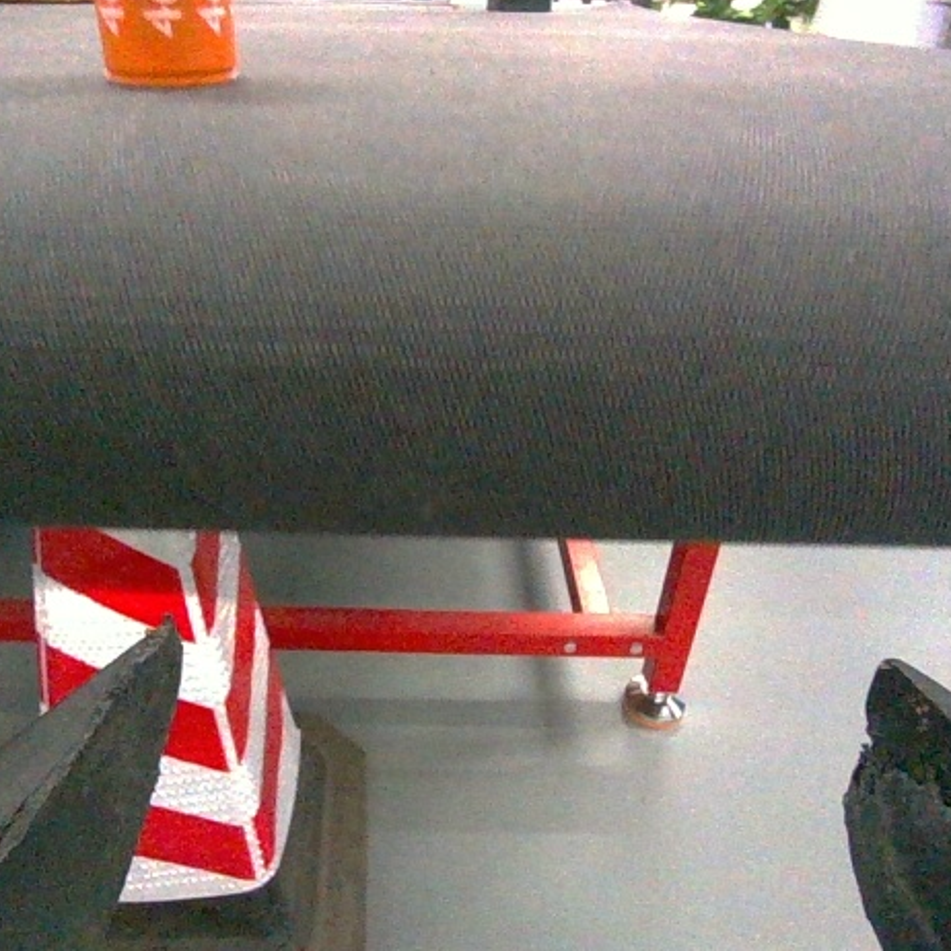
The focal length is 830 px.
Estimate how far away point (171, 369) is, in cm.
15.9
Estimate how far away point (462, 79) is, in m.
0.310
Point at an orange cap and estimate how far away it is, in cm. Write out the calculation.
Location: (165, 25)
Opposite edges: (97, 25), (233, 25)
Apparent size = 233 − 97 = 136 px
Real size ≈ 4.6 cm
Depth = focal length × real size ÷ apparent size = 830 × 4.6 ÷ 136 = 28.1 cm
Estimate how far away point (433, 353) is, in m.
0.159
